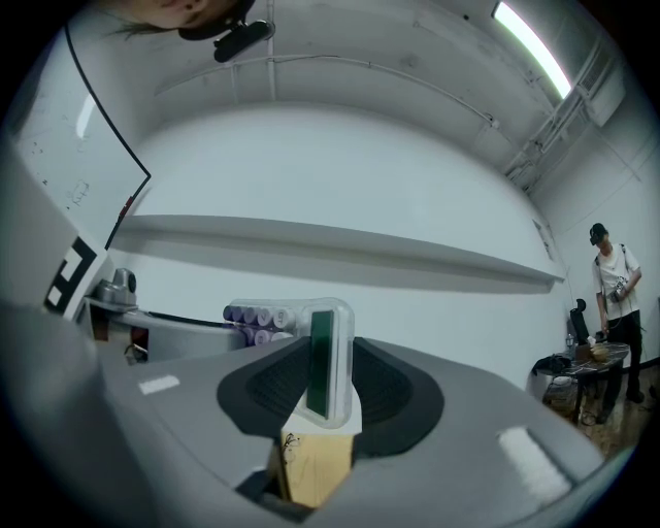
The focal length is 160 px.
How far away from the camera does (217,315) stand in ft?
1.681

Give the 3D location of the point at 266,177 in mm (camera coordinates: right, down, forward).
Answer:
(-290, -368, 609)

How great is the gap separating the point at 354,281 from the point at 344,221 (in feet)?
0.822

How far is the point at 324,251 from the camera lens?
68.4 cm

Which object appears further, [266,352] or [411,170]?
[411,170]

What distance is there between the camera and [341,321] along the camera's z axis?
109 mm

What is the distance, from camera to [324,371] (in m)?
0.100

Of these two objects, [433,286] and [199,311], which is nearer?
[199,311]

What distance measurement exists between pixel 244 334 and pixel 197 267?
27.00 inches

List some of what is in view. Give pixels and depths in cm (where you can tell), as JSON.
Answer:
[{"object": "table", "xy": [310, 467]}, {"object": "calculator", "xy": [322, 361], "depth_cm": 10.2}]

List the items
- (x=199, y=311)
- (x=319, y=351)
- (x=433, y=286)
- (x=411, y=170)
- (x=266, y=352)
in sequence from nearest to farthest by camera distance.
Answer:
(x=266, y=352), (x=319, y=351), (x=199, y=311), (x=433, y=286), (x=411, y=170)

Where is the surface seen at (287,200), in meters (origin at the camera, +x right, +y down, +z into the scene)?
(-0.174, -0.235, 0.566)

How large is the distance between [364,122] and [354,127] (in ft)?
0.684

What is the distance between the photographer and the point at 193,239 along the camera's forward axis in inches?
24.43

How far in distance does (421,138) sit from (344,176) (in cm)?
112.4

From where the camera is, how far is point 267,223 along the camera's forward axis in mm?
541

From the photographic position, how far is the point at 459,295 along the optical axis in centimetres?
68.3

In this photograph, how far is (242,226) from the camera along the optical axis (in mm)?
562
